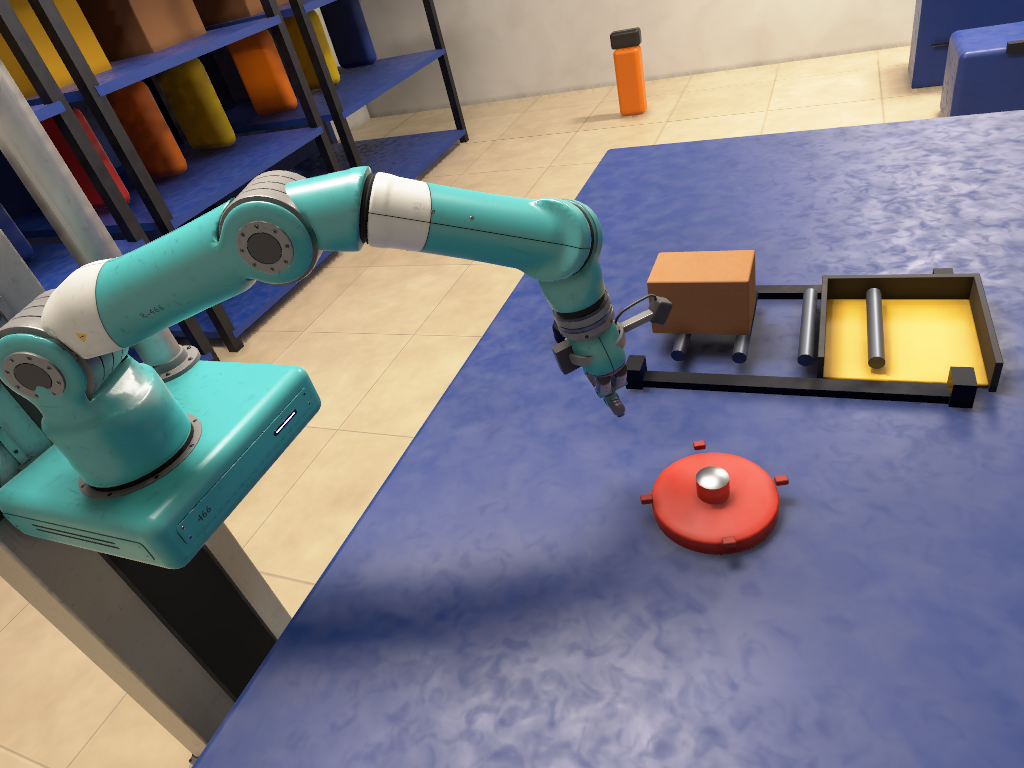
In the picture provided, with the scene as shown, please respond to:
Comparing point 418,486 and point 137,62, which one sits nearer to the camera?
point 418,486

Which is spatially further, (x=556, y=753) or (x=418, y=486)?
(x=418, y=486)

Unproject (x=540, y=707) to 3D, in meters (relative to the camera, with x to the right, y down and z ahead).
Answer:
(0.027, 0.305, 0.632)

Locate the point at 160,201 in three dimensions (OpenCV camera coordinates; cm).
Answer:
(-139.6, -72.5, 265.9)

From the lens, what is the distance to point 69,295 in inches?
25.41

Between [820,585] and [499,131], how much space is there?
472.4 cm

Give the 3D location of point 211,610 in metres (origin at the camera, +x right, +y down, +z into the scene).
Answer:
(-0.508, 0.383, 1.132)

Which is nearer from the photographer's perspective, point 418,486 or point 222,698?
point 418,486

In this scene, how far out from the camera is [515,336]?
1.159 metres

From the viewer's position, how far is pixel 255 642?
122.7cm

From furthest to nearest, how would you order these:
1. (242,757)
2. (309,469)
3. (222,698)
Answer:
(309,469), (222,698), (242,757)

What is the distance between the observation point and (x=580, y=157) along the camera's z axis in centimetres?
408.6

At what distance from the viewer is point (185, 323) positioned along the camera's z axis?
2.798 meters

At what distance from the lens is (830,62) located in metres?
4.469

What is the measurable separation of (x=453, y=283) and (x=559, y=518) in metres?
2.416

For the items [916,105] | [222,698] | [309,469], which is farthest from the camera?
[916,105]

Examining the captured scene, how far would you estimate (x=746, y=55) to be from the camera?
186.98 inches

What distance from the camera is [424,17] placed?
5.394 meters

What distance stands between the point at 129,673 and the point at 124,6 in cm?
305.1

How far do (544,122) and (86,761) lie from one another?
4454 millimetres

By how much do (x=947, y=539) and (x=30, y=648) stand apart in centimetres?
225.6

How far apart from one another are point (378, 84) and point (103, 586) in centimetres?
369.7

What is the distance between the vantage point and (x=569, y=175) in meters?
3.887
